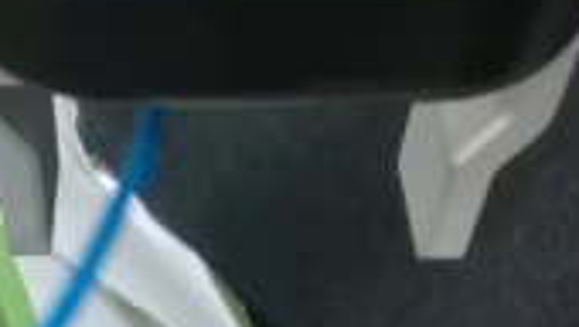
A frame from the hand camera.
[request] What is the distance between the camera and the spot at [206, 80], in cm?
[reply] roughly 9.4 cm
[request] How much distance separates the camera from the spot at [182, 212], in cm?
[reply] roughly 91.6 cm
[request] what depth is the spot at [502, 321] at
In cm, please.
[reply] roughly 82.4 cm
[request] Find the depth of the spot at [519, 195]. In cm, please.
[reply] roughly 87.2 cm
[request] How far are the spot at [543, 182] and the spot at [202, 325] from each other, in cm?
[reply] roughly 30.1 cm
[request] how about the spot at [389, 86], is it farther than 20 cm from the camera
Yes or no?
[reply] no
